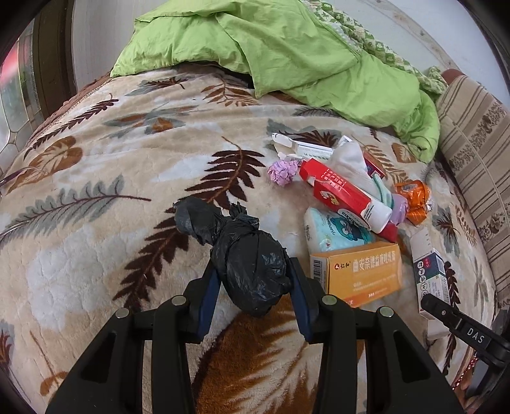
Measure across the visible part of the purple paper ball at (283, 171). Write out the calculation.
Actual size ≈ 2.9 cm
Edges: (283, 160), (283, 186)
Size in pixels = 186 - 160 = 26 px
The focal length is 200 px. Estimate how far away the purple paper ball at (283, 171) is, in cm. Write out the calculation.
Distance from the camera = focal length × actual size / size in pixels = 200 × 2.9 / 26 = 22.3 cm
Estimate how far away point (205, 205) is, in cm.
12.0
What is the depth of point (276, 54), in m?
0.325
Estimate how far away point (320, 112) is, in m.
0.406
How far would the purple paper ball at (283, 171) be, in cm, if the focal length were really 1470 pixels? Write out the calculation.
Distance from the camera = focal length × actual size / size in pixels = 1470 × 2.9 / 26 = 164.0 cm
